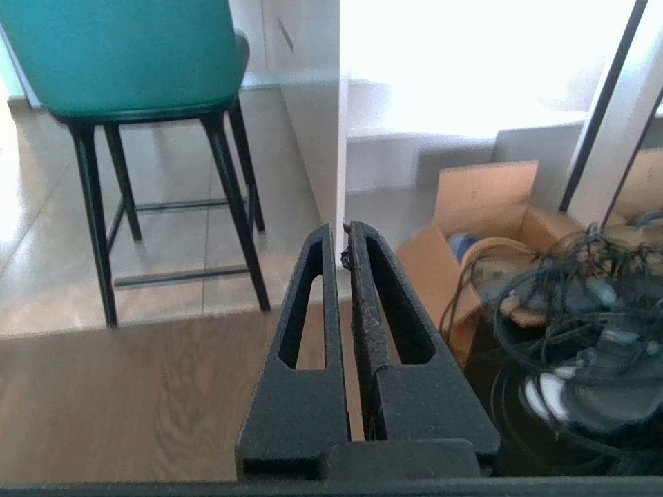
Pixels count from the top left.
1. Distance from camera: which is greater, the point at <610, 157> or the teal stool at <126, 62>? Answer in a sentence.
Of the point at <610, 157> and the teal stool at <126, 62>, the more remote from the camera is the point at <610, 157>.
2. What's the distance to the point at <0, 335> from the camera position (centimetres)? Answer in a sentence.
The camera sees the point at <0, 335> at a depth of 106 centimetres.
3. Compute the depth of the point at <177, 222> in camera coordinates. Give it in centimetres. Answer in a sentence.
Along the camera's viewing axis, the point at <177, 222> is 147 centimetres out.
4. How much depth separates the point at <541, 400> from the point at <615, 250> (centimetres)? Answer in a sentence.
Relative to the point at <541, 400>, the point at <615, 250> is further back by 19 centimetres.
